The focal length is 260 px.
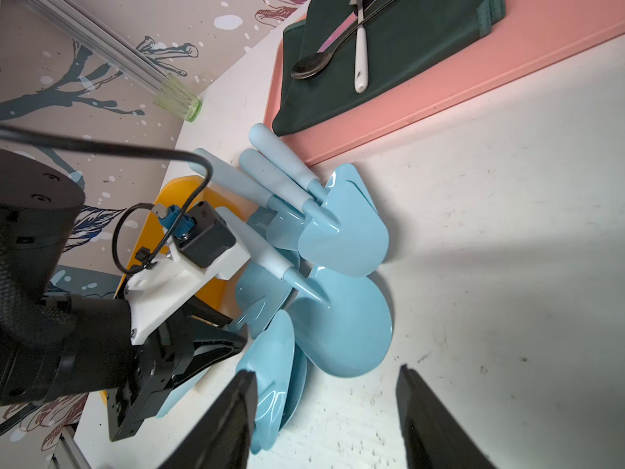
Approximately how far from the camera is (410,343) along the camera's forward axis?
0.556 ft

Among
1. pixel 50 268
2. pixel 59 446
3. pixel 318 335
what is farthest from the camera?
pixel 59 446

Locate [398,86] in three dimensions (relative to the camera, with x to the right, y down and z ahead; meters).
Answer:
(0.081, -0.129, 0.243)

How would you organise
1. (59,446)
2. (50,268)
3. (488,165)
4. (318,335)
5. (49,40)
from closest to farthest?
1. (50,268)
2. (488,165)
3. (318,335)
4. (59,446)
5. (49,40)

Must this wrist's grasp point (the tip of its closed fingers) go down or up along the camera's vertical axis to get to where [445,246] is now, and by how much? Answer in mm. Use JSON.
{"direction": "up", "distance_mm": 42}

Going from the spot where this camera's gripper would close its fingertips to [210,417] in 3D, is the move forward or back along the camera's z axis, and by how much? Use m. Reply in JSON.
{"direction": "back", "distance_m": 0.023}

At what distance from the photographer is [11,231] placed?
119 mm

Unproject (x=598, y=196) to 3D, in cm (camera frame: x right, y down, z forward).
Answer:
(15.1, -1.9, 13.1)

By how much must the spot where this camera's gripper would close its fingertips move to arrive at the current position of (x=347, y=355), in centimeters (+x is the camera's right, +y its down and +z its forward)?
(2.2, 3.3, 9.8)

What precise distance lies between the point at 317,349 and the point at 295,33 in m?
0.408

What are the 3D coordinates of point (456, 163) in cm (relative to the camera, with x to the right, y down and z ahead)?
(10.5, -4.8, 18.6)

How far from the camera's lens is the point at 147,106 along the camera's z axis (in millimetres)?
692

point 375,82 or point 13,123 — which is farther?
point 13,123

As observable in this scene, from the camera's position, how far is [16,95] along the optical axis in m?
0.524

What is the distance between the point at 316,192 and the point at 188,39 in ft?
1.936

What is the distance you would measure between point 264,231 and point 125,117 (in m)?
0.608

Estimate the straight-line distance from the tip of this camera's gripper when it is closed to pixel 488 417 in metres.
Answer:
0.103

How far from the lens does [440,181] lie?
19.0 centimetres

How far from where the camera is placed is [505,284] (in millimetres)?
146

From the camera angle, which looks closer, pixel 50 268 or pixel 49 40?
pixel 50 268

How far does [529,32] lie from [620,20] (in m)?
0.046

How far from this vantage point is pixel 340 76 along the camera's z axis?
0.300 m

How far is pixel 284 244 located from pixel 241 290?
3.00 inches

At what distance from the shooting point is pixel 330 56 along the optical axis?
32.2 centimetres

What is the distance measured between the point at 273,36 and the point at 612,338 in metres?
0.578

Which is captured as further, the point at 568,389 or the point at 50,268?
the point at 50,268

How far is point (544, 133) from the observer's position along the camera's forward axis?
0.513 feet
